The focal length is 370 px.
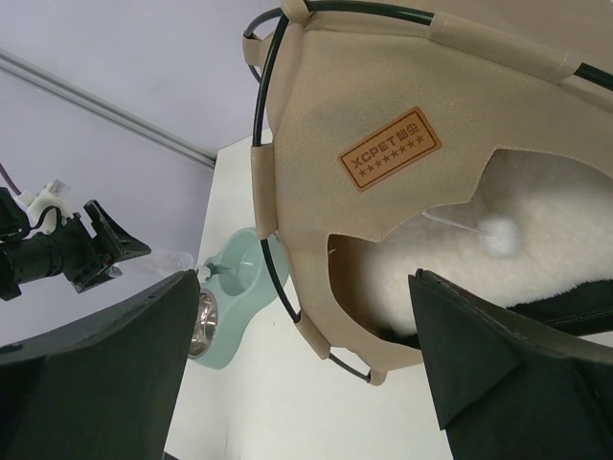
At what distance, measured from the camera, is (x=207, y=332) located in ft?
2.332

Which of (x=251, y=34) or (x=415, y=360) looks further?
(x=415, y=360)

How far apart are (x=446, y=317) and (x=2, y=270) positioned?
0.516m

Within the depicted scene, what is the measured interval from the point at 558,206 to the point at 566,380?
0.993ft

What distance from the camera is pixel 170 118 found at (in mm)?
844

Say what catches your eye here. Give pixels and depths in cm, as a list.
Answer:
- pom-pom (500, 233): 30.5 cm
- brown label (390, 148): 24.8 cm
- black pole (257, 106): 25.1 cm

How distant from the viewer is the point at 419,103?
0.226 m

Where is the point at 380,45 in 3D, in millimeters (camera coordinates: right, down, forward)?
(43, -111, 217)

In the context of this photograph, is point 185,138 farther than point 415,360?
Yes

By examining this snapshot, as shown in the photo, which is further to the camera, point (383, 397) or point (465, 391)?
point (383, 397)

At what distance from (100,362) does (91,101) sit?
2.879 ft

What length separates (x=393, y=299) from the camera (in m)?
0.402

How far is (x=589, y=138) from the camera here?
0.656ft

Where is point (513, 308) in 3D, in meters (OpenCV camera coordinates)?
(0.204, 0.072, 0.368)

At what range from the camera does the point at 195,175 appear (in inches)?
38.82

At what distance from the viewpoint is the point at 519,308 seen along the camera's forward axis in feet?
1.202

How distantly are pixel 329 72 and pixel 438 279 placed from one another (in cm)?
17.0

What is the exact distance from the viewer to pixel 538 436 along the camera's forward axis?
7.0 centimetres
